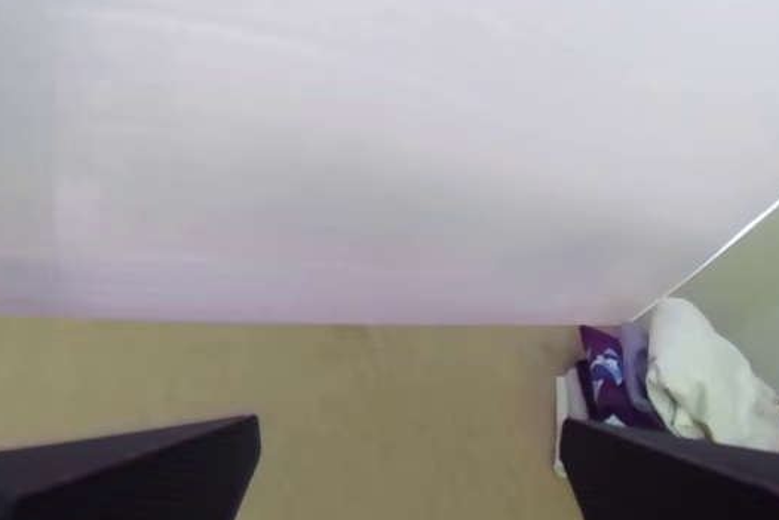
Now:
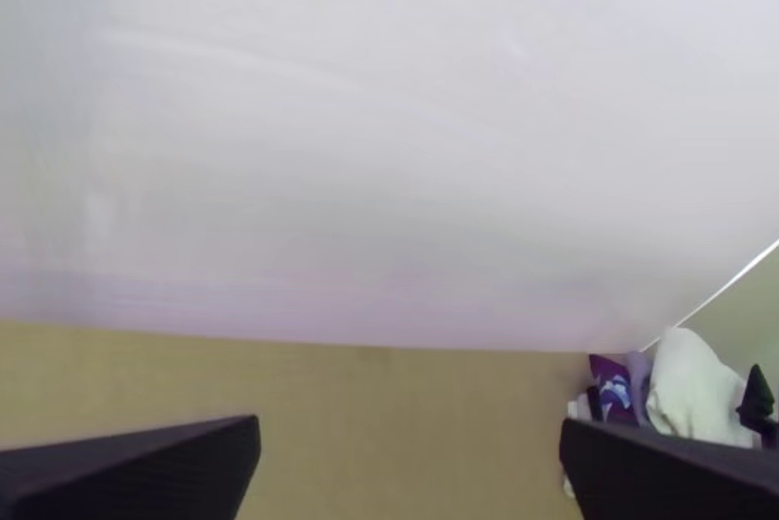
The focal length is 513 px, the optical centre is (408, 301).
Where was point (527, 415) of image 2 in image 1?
[515, 394]
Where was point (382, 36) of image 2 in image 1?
[357, 2]
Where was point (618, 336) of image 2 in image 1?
[607, 306]
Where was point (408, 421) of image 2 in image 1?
[396, 401]
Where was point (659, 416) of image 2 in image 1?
[660, 391]
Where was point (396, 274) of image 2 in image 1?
[380, 249]
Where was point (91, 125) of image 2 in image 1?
[57, 108]
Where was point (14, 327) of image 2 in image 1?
out of view
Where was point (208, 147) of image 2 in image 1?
[179, 125]
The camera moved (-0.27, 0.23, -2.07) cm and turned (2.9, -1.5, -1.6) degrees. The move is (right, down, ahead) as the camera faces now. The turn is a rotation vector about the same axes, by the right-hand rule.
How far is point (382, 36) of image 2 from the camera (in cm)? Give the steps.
Match in image 1: (357, 2)
Lens distortion: too large to triangulate
Estimated depth ≈ 41.5 cm
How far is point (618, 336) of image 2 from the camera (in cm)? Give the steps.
Match in image 1: (607, 306)
Lens distortion: too large to triangulate
Estimated depth ≈ 110.0 cm
